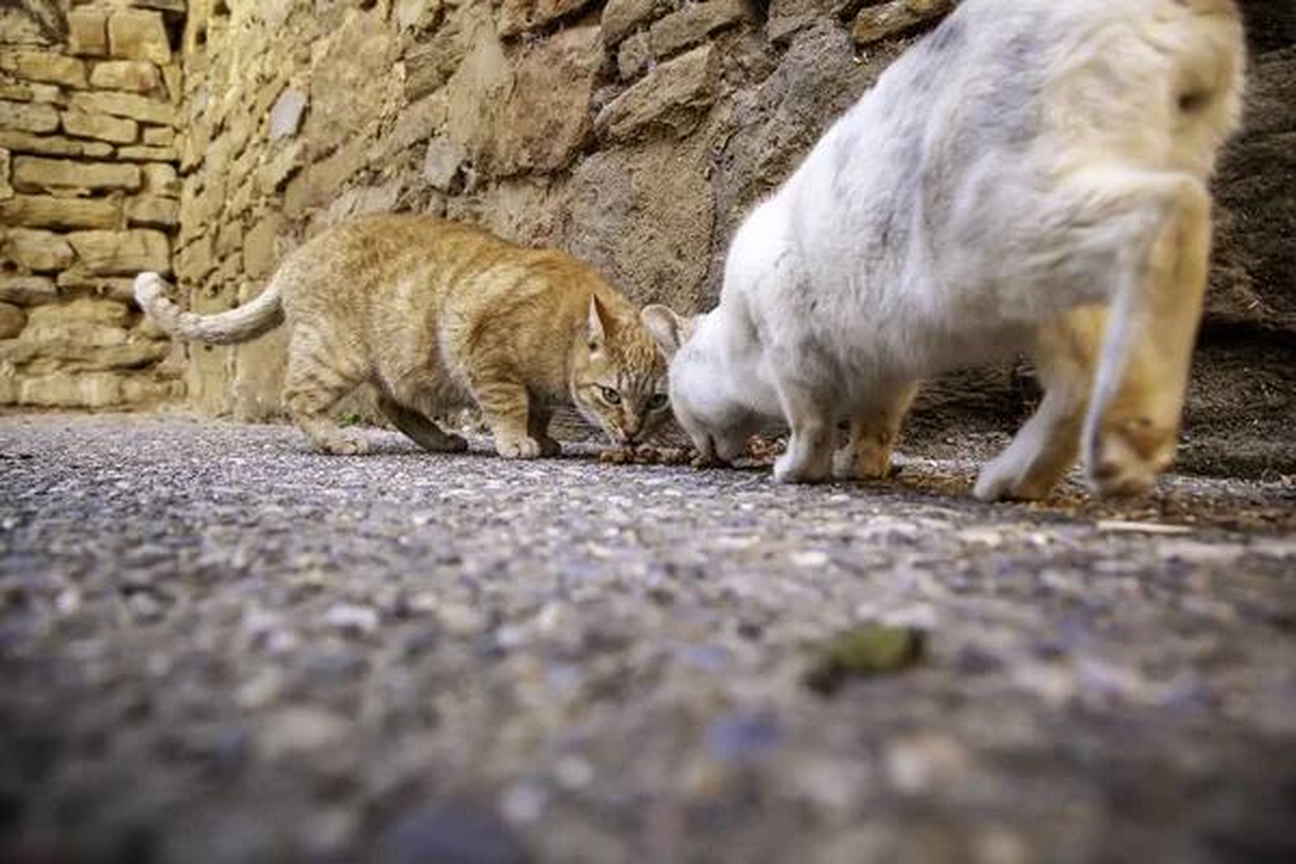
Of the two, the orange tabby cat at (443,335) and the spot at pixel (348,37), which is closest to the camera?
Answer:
the orange tabby cat at (443,335)
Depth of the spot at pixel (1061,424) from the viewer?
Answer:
47.3 cm
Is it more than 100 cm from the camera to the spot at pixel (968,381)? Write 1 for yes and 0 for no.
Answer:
0
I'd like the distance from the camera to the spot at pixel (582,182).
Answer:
92.2 cm
